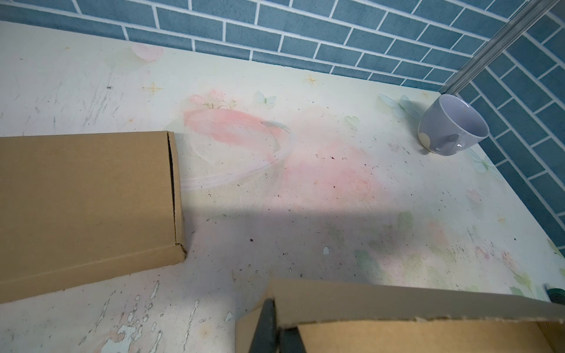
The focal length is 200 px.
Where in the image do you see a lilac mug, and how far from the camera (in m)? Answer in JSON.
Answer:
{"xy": [452, 125], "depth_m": 0.385}

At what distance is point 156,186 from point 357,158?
13.39 inches

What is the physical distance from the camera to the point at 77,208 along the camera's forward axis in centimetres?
19.0

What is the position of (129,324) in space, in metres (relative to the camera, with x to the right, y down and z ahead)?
(-0.142, 0.120, 0.194)

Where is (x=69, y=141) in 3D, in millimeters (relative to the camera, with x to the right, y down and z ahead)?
(-224, -53, 216)

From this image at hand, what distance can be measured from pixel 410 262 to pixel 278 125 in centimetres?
30.6

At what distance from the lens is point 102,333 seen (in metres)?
0.186

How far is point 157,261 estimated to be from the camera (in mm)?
209

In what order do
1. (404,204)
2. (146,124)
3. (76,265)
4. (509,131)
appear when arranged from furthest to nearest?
(509,131)
(404,204)
(146,124)
(76,265)

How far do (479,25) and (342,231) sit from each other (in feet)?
2.115

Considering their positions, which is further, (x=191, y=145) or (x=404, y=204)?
(x=404, y=204)

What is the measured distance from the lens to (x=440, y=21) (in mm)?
475

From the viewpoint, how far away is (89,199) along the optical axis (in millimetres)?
197

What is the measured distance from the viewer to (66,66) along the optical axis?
31.2 cm

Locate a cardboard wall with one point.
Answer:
[397, 302]

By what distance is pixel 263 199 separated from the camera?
29.3 centimetres

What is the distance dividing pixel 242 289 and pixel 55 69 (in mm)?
417

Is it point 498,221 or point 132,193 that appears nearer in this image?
point 132,193

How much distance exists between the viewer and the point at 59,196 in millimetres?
191
